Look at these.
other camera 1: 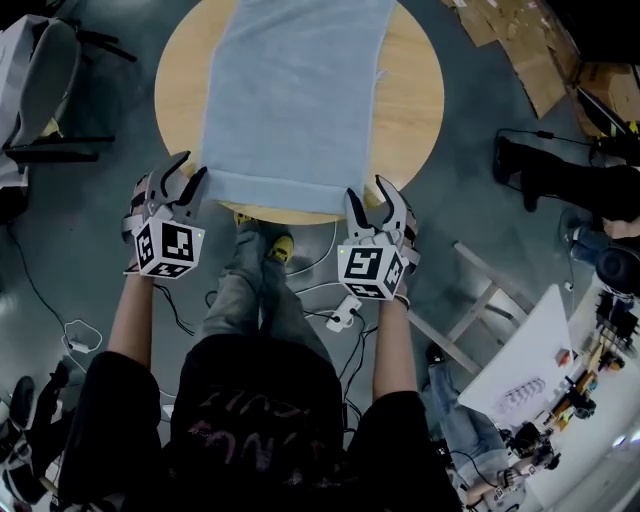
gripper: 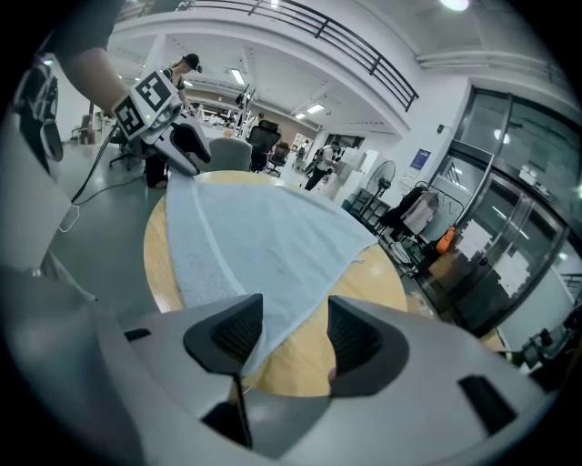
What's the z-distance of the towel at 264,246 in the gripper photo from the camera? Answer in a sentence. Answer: The camera is 203 millimetres from the towel at 264,246 in the gripper photo.
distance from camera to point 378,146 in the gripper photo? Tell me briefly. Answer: Depth: 3012 millimetres.
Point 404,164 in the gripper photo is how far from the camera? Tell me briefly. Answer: Somewhere near 2321 millimetres.
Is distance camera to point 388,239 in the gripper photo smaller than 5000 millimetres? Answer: yes
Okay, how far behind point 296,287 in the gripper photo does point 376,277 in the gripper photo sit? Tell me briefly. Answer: By about 106 millimetres.
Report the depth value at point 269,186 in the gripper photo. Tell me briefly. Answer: Somewhere near 420 millimetres.
